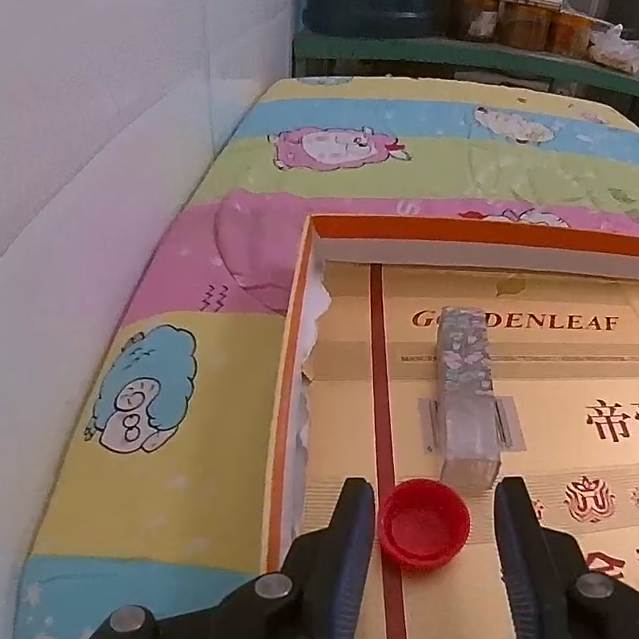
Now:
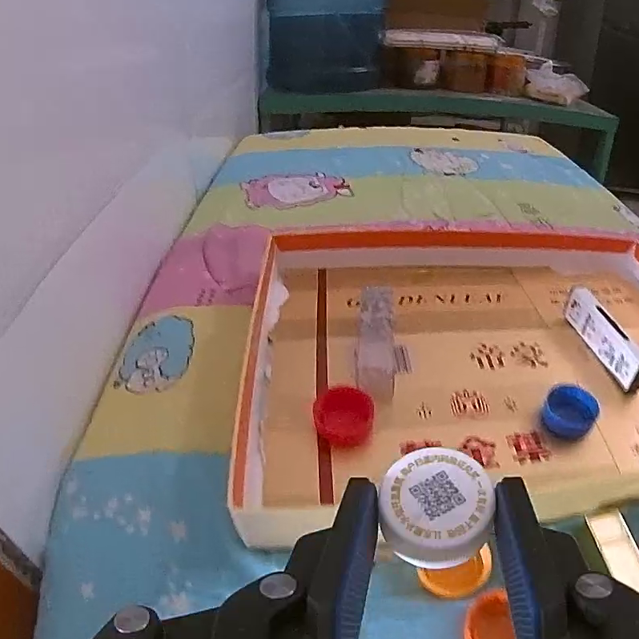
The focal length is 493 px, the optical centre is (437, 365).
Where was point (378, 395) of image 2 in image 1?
[470, 489]
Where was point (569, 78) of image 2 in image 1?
[635, 45]
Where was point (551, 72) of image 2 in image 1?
[618, 37]
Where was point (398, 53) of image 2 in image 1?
[453, 0]
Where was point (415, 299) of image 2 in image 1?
[505, 320]
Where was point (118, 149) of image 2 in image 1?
[102, 92]
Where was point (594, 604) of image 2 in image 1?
on the gripper
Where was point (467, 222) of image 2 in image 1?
[554, 207]
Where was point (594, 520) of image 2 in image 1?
out of view
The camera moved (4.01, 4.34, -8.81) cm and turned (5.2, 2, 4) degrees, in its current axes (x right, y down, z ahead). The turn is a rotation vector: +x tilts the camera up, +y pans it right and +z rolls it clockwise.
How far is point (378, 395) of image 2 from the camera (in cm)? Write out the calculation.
Same point in image 1: (470, 489)
Lens distortion: small
Corrected for the turn = (470, 489) rotated by (-5.2, -2, -4) degrees = (464, 535)
Disparity in y = 535 - 395 = 140 px
Pixels from centre = 535 - 365 = 170 px
Depth = (focal length · move down - pixels from centre · move ahead) / disparity = (493 · 4.34 - 170 · (-8.81)) / 140 = (2139.62 - (-1497.7)) / 140 = 3637.32 / 140 = 26.0 cm
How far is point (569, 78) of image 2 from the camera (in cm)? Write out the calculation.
Same point in image 1: (635, 45)
Lens distortion: too large to triangulate
Depth by eye ≈ 100.4 cm
